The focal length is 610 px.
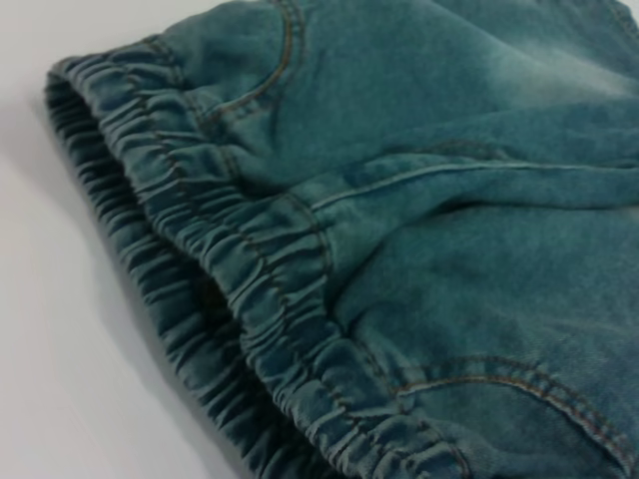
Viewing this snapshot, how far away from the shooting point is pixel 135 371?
191 millimetres

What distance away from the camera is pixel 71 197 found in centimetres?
21.9

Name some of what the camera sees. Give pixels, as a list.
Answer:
- waist (231, 300)

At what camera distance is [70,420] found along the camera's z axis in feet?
0.577

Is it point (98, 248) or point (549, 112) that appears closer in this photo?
point (98, 248)

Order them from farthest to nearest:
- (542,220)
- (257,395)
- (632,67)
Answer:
(632,67), (542,220), (257,395)

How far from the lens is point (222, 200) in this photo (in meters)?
0.204

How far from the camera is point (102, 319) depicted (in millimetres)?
197

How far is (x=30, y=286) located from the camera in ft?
0.642

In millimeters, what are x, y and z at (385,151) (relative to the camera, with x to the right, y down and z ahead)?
(30, -38, 250)

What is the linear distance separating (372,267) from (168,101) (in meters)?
0.092

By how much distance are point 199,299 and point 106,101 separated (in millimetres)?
74

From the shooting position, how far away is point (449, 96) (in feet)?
0.952

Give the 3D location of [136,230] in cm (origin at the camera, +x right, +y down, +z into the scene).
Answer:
(-5.9, -0.4, 20.4)

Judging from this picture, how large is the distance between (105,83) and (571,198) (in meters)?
0.205

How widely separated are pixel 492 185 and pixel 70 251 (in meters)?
0.170

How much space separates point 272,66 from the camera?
0.241 m

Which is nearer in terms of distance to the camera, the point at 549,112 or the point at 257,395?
the point at 257,395
